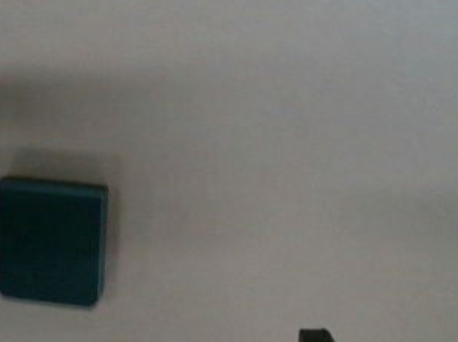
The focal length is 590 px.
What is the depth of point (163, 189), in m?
0.38
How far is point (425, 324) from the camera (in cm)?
36.8
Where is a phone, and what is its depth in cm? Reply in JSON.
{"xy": [52, 240], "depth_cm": 37.4}
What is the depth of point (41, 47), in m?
0.37
